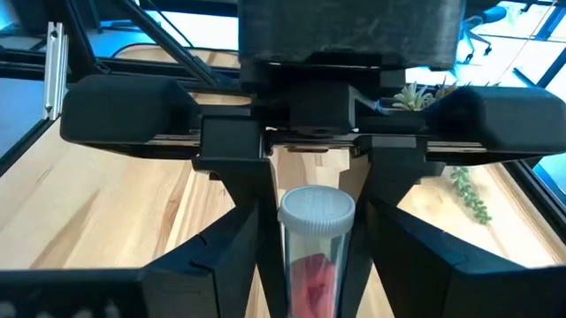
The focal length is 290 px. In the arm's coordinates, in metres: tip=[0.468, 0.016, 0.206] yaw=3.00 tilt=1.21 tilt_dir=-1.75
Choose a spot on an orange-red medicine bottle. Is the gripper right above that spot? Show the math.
Orange-red medicine bottle: at (311, 264)
Spot straight below the gripper: below the image
Gap right in the image ≈ -0.001 m
Gap up in the image ≈ -0.018 m, ignoring height (the point only appears above the landing spot because of the viewpoint)
Image right, in the arm's axes = (cos(yaw), sin(yaw)) = (cos(3.00), sin(3.00)) = (-0.990, 0.141)
Image up, in the arm's axes = (-sin(yaw), cos(yaw)) = (-0.141, -0.990)
Move = gap right × image right + gap up × image up = -0.001 × (-0.990, 0.141) + (-0.018) × (-0.141, -0.990) = (0.004, 0.018) m
Target = tip + move = (0.468, 0.016) + (0.004, 0.018) = (0.472, 0.034) m
Distance to move = √(0.004² + 0.018²) = 0.018 m
Lined up (within 0.02 m)? 0.018 < 0.02, so yes
